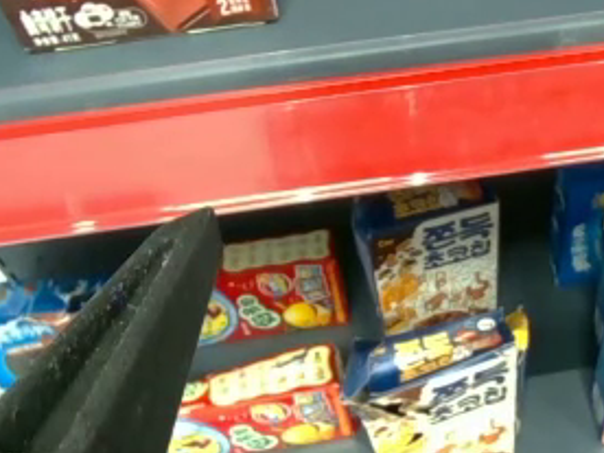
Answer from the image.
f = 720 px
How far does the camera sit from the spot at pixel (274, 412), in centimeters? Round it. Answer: Around 52cm.
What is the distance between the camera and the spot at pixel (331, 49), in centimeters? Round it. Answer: Depth: 24cm.
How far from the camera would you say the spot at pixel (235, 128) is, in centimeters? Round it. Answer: Depth: 24cm.
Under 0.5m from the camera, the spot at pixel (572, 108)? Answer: Yes
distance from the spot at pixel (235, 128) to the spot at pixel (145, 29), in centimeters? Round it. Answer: My estimate is 5cm.
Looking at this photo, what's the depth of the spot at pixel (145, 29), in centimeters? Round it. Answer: Estimated at 26cm.
